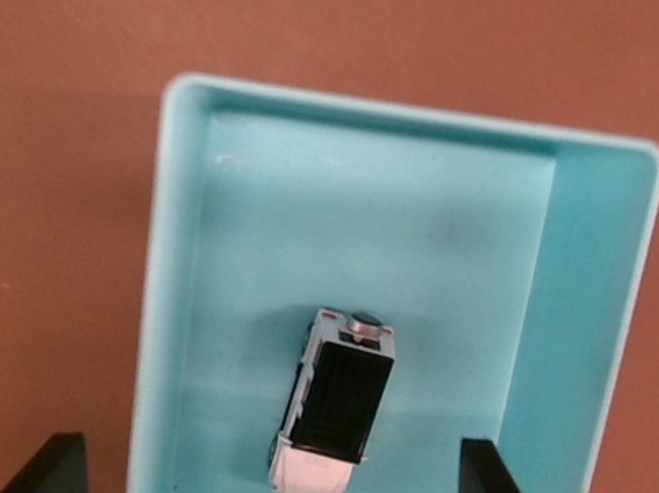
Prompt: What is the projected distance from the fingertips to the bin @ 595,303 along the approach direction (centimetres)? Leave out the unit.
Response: 17.5

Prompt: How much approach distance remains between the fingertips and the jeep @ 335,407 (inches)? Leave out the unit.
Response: 7.5

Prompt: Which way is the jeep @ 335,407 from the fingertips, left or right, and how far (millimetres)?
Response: 21 to the right

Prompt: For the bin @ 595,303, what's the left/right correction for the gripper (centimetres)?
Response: 16.0 to the right

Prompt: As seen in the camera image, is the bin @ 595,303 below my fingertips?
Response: no

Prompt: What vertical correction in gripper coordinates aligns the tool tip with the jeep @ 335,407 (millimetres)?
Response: 67 down

